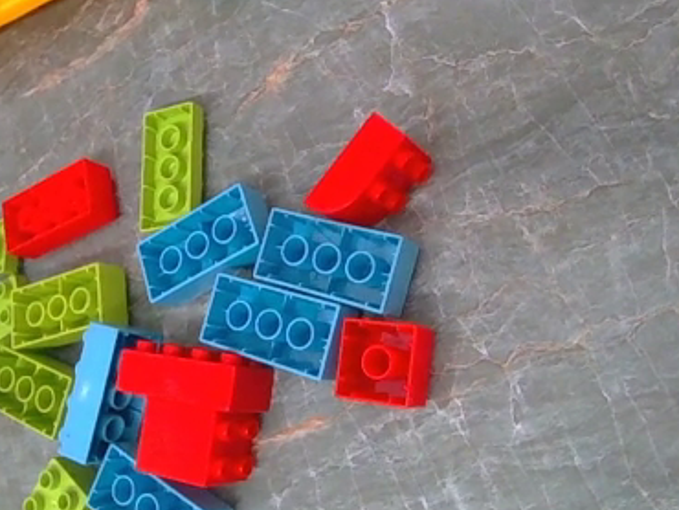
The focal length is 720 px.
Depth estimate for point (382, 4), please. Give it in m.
Depth: 0.335 metres.

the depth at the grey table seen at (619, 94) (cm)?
That's 27.8 centimetres.

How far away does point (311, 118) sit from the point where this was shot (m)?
That's 0.340 metres.

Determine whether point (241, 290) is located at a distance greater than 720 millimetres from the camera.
Nope

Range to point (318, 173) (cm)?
Around 33.3 centimetres.

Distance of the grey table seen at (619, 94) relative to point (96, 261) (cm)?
I get 27.2 centimetres.

